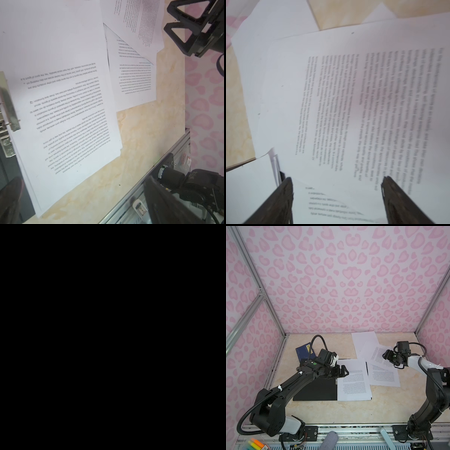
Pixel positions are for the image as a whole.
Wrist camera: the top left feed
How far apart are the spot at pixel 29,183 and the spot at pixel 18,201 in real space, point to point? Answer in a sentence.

The spot at pixel 29,183 and the spot at pixel 18,201 sit about 120 mm from each other.

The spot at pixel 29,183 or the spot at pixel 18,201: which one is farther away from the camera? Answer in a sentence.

Comparing the spot at pixel 18,201 and the spot at pixel 29,183, the more distant object is the spot at pixel 29,183.

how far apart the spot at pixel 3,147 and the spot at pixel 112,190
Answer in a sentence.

The vector from the spot at pixel 3,147 to the spot at pixel 112,190 has a length of 271 mm.

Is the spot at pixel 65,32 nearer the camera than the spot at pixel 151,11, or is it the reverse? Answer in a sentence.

Of the spot at pixel 65,32 and the spot at pixel 151,11, the camera is closer to the spot at pixel 65,32.

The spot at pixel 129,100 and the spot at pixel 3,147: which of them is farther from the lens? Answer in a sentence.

Between the spot at pixel 129,100 and the spot at pixel 3,147, the more distant from the lens is the spot at pixel 129,100.

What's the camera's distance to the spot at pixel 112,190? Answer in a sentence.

From the viewpoint of this photo, the spot at pixel 112,190 is 323 mm away.

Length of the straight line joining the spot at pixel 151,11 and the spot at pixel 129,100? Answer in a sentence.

As the crow flies, the spot at pixel 151,11 to the spot at pixel 129,100 is 245 mm.

